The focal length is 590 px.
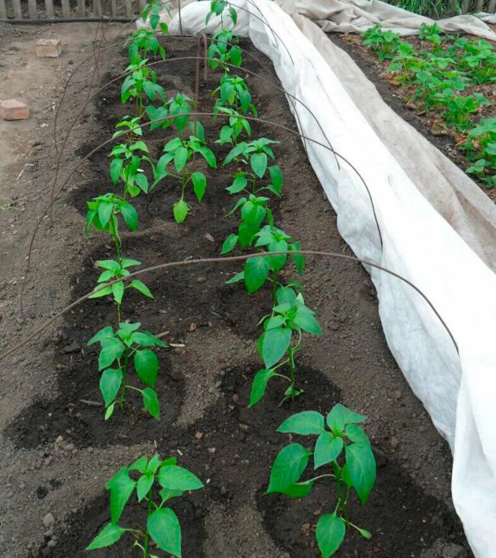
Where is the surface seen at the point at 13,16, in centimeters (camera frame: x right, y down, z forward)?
(-250, -281, 627)

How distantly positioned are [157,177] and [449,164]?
171cm

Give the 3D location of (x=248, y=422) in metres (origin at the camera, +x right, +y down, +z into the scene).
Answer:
(0.00, 0.51, 2.10)

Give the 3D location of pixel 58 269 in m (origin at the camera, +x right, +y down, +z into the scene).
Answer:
(-0.86, -0.04, 2.67)

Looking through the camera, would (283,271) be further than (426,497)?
Yes

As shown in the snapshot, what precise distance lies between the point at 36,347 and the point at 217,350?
71cm

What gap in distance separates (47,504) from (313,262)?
1.58 metres

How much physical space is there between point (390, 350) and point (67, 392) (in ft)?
4.13

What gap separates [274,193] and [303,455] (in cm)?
178

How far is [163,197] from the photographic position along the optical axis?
327 centimetres

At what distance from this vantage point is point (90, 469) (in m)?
1.90

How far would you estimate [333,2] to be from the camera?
5703mm

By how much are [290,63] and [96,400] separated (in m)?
2.90

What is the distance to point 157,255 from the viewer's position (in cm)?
283

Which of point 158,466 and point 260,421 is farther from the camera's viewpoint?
point 260,421

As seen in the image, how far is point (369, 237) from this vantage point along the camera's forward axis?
2674mm

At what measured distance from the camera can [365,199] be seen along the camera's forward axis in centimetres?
268

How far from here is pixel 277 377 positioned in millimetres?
2273

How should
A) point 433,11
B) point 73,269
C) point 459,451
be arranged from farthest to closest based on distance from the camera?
point 433,11 > point 73,269 > point 459,451

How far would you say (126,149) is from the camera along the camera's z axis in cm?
277

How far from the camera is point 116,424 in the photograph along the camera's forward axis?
6.77ft

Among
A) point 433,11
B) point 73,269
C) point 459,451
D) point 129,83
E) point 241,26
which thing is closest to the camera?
point 459,451

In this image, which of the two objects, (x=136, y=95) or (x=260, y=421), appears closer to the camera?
(x=260, y=421)
